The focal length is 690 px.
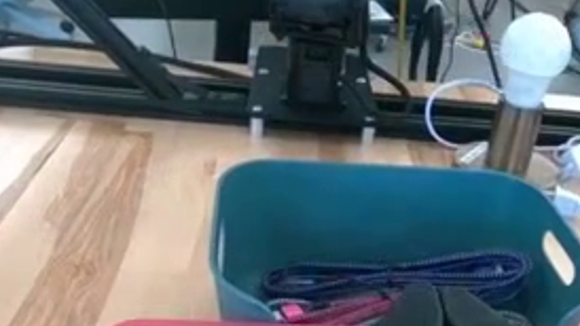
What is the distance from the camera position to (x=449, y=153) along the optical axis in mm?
644

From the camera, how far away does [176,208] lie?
0.521m

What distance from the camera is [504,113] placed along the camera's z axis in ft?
1.864

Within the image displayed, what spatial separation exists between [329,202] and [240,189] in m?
0.056

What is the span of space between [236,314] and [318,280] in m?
0.098

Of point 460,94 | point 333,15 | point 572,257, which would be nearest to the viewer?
point 572,257

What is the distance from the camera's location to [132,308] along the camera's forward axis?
418 millimetres

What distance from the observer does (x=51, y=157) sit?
0.579 meters

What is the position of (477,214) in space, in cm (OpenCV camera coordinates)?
(12.0, 3.3, 42.8)

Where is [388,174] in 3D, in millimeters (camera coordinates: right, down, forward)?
(62, 7, 424)

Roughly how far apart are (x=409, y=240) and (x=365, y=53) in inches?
11.82

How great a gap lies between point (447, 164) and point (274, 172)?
255mm

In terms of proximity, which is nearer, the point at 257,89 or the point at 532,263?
the point at 532,263

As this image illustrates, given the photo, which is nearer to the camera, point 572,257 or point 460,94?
point 572,257

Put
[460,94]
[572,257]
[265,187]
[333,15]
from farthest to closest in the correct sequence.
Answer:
1. [460,94]
2. [333,15]
3. [265,187]
4. [572,257]

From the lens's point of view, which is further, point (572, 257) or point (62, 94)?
point (62, 94)

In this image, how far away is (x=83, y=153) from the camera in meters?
0.591

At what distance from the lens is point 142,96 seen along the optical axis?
66.4 centimetres

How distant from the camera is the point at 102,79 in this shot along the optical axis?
68.9 centimetres

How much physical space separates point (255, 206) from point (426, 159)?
252 mm

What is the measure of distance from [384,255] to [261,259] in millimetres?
78

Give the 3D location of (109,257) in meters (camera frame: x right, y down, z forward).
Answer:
(-0.116, 0.062, 0.463)

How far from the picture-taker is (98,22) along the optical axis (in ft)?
2.063
